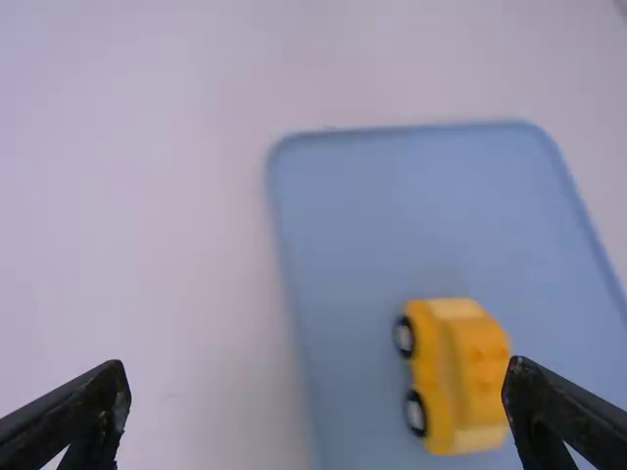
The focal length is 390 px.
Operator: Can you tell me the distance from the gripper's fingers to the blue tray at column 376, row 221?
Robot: Around 21.6 centimeters.
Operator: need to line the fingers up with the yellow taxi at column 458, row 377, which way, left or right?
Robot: Right.
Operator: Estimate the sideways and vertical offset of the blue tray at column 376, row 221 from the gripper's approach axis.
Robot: Right 4.6 centimeters, then down 4.6 centimeters.
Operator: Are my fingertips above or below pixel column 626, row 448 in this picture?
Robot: Above.
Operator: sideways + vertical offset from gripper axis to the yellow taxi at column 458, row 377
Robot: Right 8.1 centimeters, then down 9.3 centimeters.
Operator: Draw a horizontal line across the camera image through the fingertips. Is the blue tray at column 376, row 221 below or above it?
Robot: Above.
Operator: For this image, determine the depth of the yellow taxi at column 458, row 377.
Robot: Around 21.7 centimeters.
